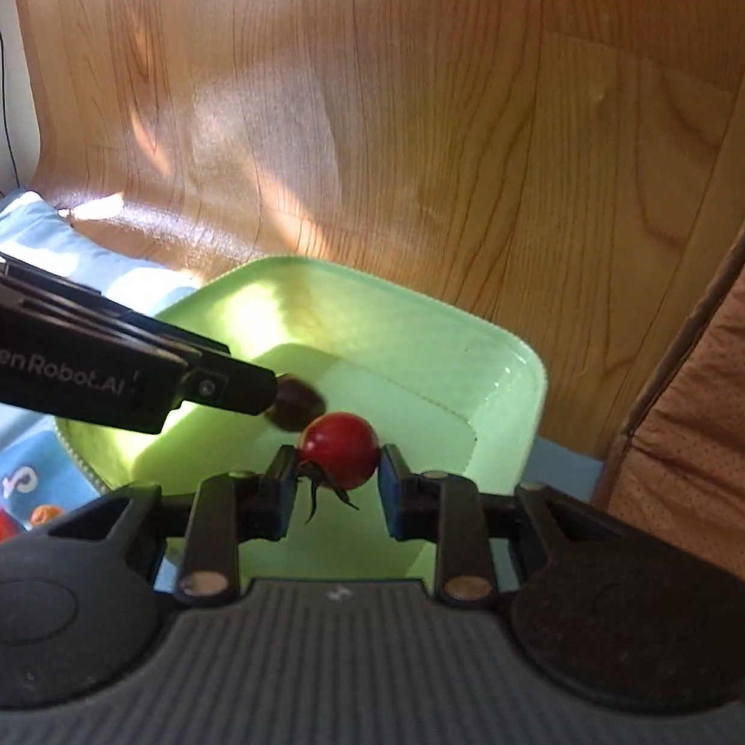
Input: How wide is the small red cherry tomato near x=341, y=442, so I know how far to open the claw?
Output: 2.5 centimetres
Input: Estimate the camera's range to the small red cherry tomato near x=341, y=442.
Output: 13.3 centimetres
